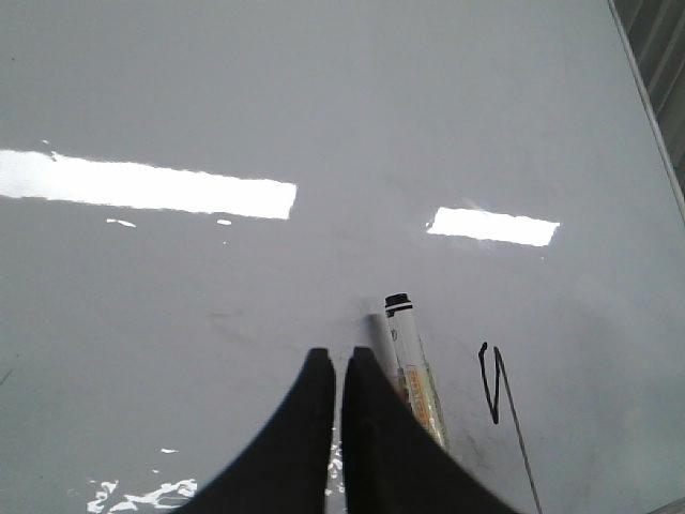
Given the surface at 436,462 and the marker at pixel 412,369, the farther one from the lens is the marker at pixel 412,369.
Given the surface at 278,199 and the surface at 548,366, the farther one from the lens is the surface at 548,366.
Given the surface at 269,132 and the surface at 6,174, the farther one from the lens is the surface at 269,132.
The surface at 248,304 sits 30 cm from the camera.
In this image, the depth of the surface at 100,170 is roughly 28 cm.
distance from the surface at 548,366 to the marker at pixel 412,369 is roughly 15 cm
